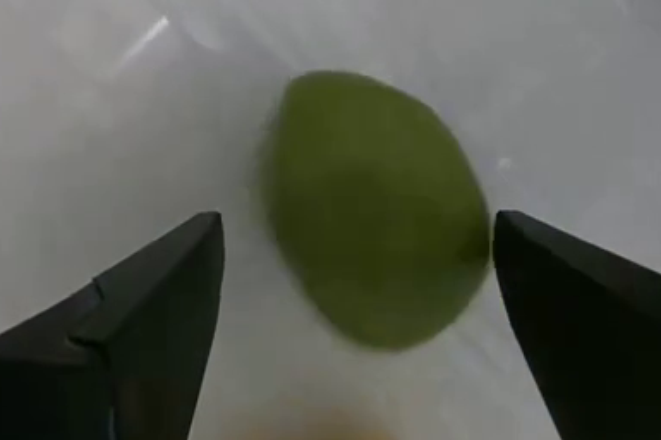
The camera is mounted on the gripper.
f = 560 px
measured depth of the green oval fruit near (376, 207):
0.112 metres
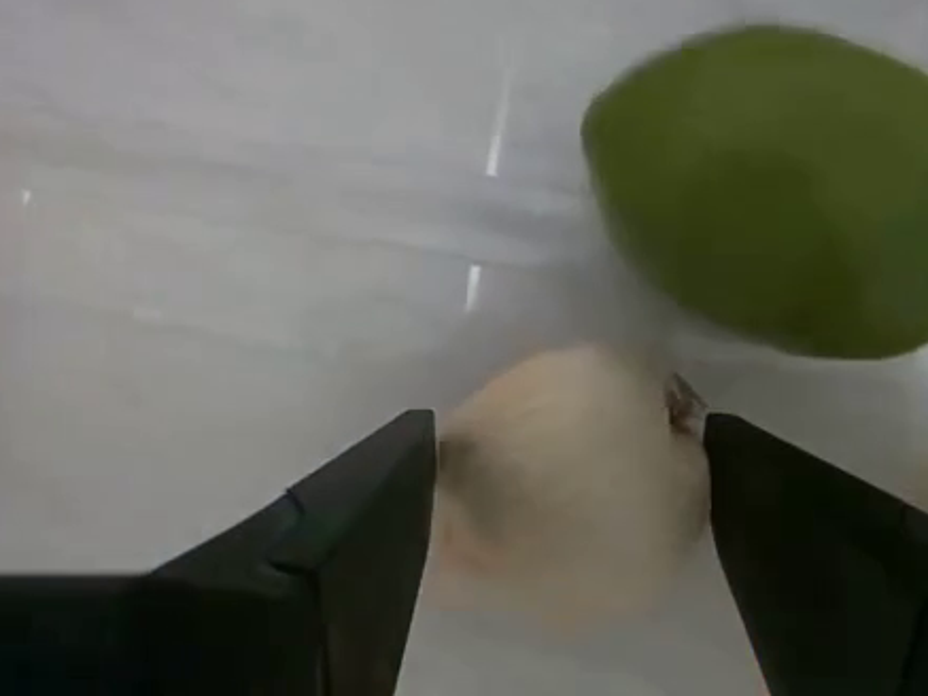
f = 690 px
measured depth of the garlic bulb near (570, 489):
0.107 metres
